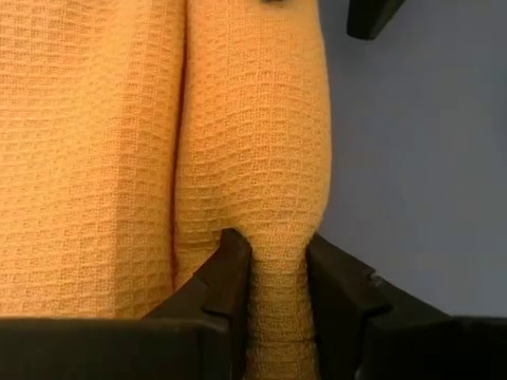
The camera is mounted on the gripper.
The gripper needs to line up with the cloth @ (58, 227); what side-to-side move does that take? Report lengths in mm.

left 61mm

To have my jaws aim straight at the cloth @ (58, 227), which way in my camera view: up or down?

up

